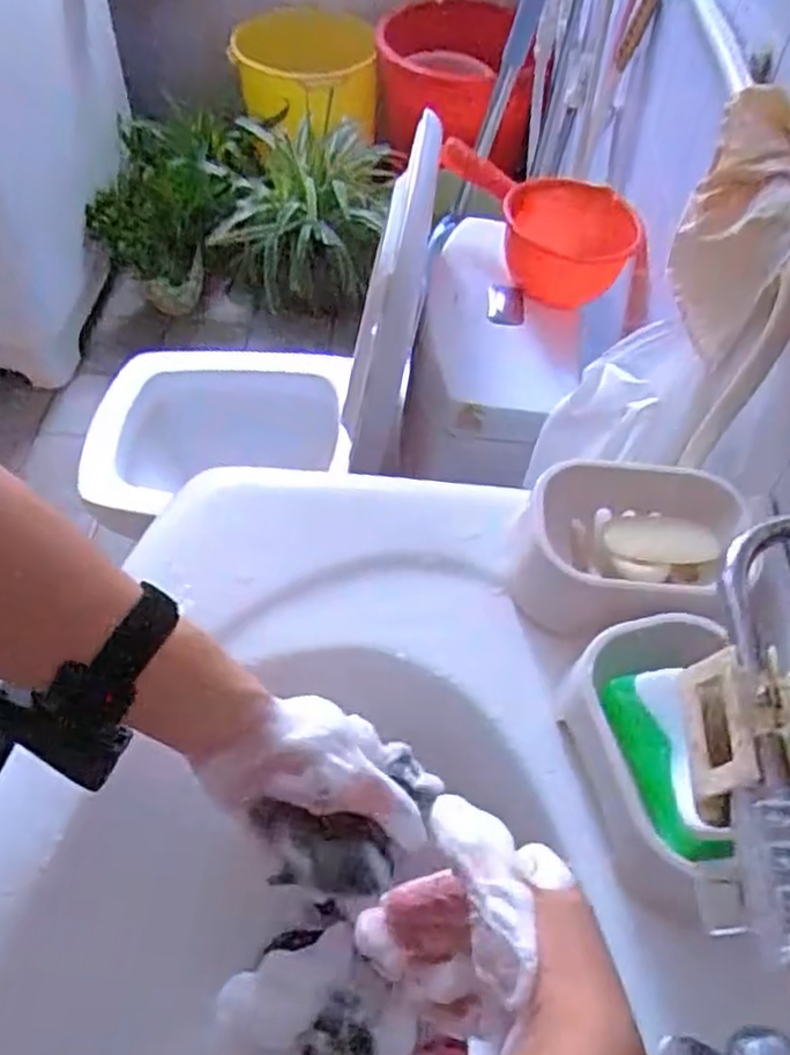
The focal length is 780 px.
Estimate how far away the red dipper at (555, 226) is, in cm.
104.2
